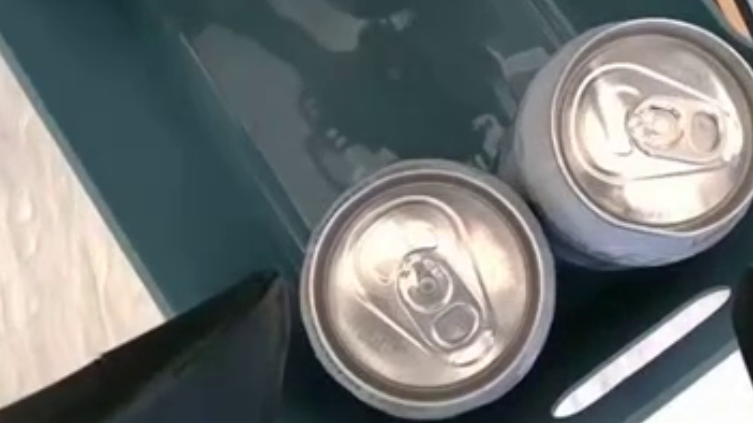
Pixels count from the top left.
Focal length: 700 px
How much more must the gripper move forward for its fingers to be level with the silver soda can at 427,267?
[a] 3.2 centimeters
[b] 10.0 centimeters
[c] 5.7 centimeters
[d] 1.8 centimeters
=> [c] 5.7 centimeters
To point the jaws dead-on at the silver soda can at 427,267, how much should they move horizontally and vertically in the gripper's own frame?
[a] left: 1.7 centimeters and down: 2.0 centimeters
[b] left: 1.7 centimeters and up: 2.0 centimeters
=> [a] left: 1.7 centimeters and down: 2.0 centimeters
